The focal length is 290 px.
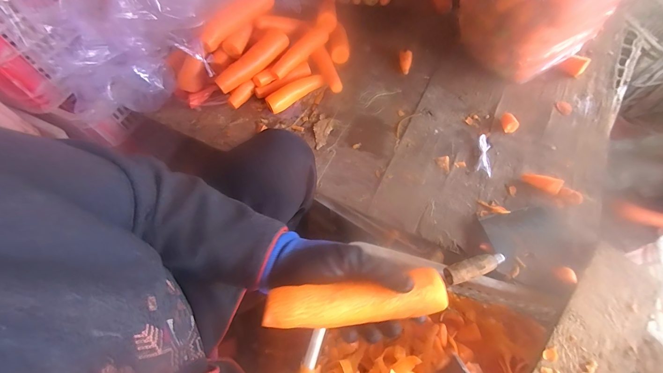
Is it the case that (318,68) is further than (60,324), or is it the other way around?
(318,68)

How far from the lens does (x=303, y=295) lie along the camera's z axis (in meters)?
0.269

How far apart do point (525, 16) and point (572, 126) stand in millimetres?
255

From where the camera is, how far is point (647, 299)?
0.440m

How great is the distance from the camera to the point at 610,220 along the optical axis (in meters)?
0.825

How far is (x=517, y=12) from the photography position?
50.6 centimetres

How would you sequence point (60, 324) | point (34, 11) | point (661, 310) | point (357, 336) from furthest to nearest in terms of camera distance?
1. point (34, 11)
2. point (661, 310)
3. point (357, 336)
4. point (60, 324)

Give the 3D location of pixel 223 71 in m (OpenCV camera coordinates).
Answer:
(-0.236, -0.250, 0.630)

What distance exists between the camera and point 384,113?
649 millimetres

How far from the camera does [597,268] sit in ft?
1.524

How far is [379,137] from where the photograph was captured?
0.622 m

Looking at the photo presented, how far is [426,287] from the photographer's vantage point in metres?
0.290

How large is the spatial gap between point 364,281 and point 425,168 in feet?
1.186

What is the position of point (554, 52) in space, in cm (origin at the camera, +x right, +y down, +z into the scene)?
(45.5, -27.3, 58.8)

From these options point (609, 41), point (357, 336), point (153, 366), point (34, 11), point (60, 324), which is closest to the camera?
point (60, 324)

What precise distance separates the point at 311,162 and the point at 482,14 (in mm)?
461

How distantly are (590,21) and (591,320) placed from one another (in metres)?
0.517

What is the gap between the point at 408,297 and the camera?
0.282m

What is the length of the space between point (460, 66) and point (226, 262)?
687 mm

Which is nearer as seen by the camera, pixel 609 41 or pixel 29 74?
pixel 29 74

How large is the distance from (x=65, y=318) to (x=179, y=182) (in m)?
0.181

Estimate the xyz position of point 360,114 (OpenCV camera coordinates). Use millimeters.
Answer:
(66, -164, 652)

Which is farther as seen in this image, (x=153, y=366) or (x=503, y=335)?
(x=503, y=335)
